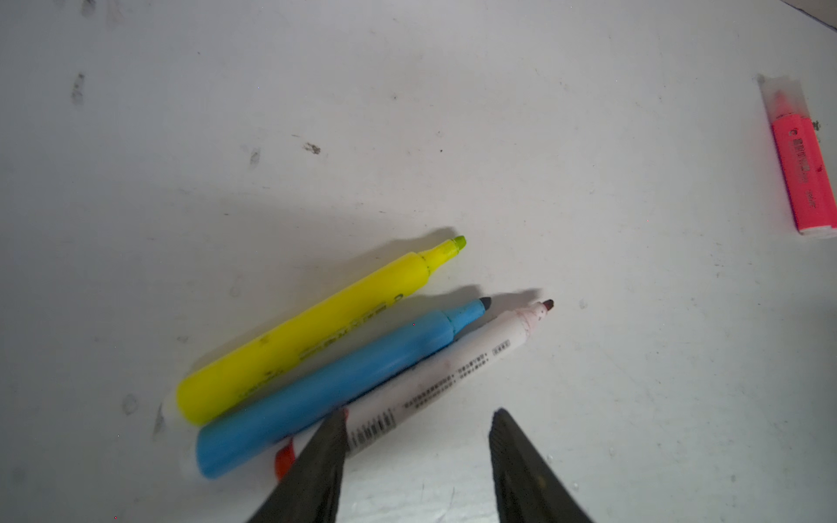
- Which way would a fan aimed from the blue pen near 239,434 at the white-bodied pen near 379,411 push the air, left or right as seen by the camera?
= right
- Suppose the white-bodied pen near 379,411 stays put and the blue pen near 239,434 is blown toward it. Would the blue pen near 239,434 drift to the right in the photo?
= yes
- From the camera's view, which side of the gripper, right or left, is the same side the yellow pen near 213,389 is on?
= left
